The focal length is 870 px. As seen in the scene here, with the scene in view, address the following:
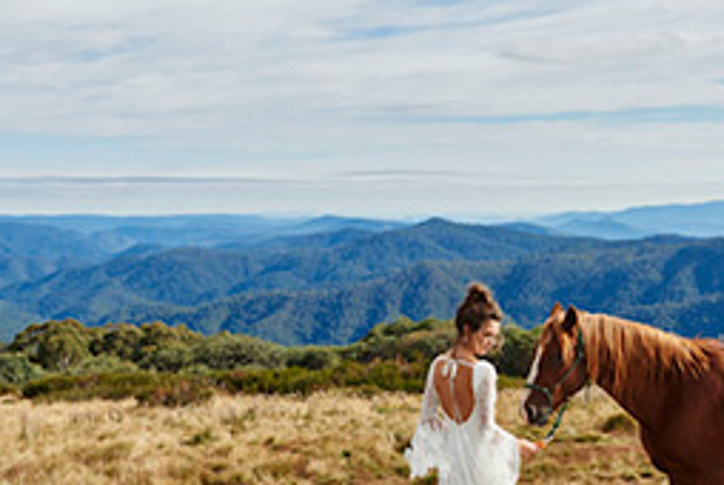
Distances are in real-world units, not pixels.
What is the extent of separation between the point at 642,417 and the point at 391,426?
10932 millimetres

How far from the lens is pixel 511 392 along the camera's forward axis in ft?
80.7

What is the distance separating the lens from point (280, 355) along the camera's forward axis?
178 ft

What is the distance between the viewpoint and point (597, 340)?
7.71 m

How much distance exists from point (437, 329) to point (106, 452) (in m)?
52.5

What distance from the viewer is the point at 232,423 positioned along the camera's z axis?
63.3 ft

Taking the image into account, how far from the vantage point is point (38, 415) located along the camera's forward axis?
21.2 m

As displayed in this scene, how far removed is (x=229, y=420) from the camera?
1968 cm

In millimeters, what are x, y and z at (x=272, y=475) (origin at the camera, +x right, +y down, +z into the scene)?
(-1551, 3902, 14517)

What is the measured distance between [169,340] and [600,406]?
4729 cm

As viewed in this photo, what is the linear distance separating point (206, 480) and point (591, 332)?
840cm

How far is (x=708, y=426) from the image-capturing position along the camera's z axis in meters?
7.89

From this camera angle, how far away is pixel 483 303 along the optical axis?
660cm

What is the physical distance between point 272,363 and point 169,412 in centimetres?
2887

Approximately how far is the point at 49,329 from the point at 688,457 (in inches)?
2250

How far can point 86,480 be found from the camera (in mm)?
13140

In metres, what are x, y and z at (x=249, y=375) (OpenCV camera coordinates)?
(-3.87, 4.47, 28.94)

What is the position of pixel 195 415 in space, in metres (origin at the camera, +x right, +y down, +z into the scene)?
(-4.11, 4.21, 20.88)
